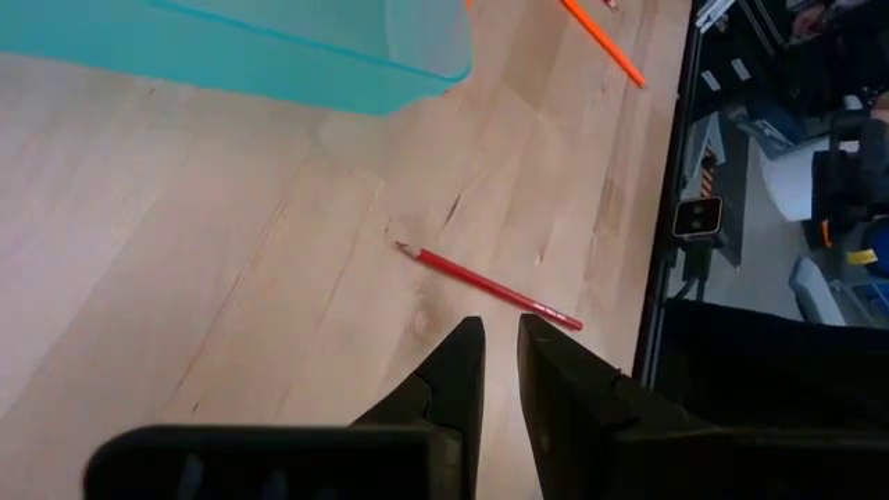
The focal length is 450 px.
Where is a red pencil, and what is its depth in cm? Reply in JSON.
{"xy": [421, 254], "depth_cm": 28.4}
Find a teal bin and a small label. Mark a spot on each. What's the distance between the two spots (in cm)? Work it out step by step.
Teal bin: at (359, 56), depth: about 19.9 cm
Small label: at (711, 84), depth: about 76.5 cm
Gap in the image plane: about 53.3 cm
Depth gap = 76.5 - 19.9 = 56.6 cm
Straight-line distance = sqrt(gap in the image plane^2 + depth gap^2) = sqrt(53.3^2 + 56.6^2) = 77.7 cm
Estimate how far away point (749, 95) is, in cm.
75.7
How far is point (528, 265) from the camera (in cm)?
34.3
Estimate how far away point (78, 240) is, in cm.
18.5
